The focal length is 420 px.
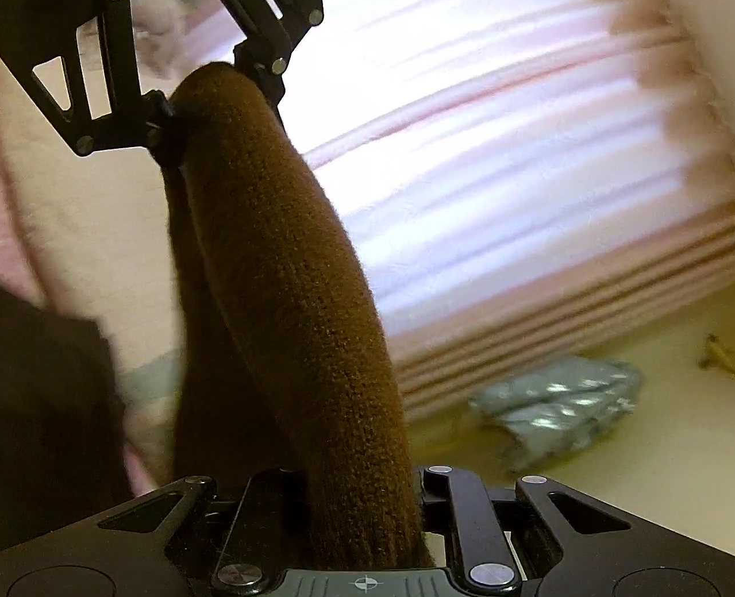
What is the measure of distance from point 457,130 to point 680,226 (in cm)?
102.1

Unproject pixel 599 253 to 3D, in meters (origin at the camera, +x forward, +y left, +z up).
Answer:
(1.530, -0.935, 0.202)

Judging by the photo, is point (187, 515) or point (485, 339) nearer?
point (187, 515)

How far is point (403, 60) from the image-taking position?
5.147ft

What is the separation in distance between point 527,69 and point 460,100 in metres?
0.319

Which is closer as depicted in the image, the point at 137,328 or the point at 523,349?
the point at 137,328

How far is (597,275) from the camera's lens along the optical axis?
1509mm

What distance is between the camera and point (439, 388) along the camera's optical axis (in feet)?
5.648

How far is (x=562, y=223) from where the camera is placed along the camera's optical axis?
155.9 centimetres

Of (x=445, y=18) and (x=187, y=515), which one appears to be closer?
(x=187, y=515)

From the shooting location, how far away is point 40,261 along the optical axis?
63.2 centimetres

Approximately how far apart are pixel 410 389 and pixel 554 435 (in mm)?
656

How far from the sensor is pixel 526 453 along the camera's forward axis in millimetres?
1351

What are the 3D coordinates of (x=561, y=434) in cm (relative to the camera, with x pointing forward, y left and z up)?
(129.7, -67.3, -45.2)

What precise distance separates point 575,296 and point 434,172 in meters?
0.747

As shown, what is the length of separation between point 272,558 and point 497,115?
5.815 feet

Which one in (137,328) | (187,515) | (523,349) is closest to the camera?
(187,515)

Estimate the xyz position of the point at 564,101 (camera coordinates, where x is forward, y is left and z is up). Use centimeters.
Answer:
(146.4, -79.0, 81.9)

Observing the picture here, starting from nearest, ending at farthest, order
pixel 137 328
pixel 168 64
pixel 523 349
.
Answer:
pixel 137 328 → pixel 168 64 → pixel 523 349

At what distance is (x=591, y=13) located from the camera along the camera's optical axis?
4.441ft

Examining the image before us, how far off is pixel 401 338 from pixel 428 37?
4.310 feet

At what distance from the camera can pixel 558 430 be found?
129.7cm

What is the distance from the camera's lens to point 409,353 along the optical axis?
1.762m
